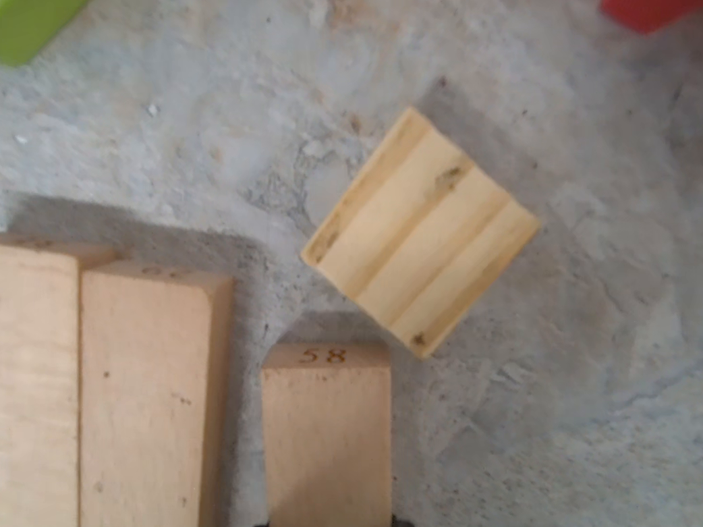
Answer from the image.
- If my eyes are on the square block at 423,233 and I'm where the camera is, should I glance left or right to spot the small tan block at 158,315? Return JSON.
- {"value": "left"}
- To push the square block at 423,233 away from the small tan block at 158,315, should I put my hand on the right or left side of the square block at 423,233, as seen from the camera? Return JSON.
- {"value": "left"}
